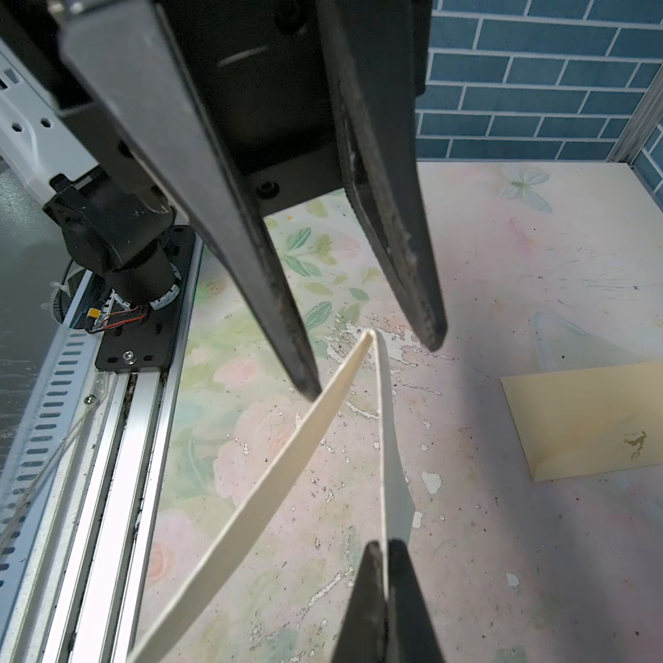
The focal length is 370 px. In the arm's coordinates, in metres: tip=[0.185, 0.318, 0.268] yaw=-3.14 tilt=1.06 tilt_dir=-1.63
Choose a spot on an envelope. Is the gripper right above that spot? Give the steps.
Envelope: pixel (616, 417)
Where the gripper would land: (344, 596)
Offset right in the image ≈ 0.292 m
Offset up in the image ≈ 0.157 m
Image right, in the arm's axes = (cos(yaw), sin(yaw)) = (cos(-3.14), sin(-3.14)) = (-1.000, -0.002)
Image up, in the arm's axes = (-sin(yaw), cos(yaw)) = (0.002, -1.000)
Move = offset right × image right + offset up × image up = 0.292 × (-1.000, -0.002) + 0.157 × (0.002, -1.000) = (-0.292, -0.158) m
Target = tip + move = (0.185, 0.318) + (-0.292, -0.158) = (-0.107, 0.160) m
Distance to move = √((-0.292)² + (-0.158)²) = 0.332 m
Lined up (within 0.02 m)? 0.332 ≥ 0.02, so no
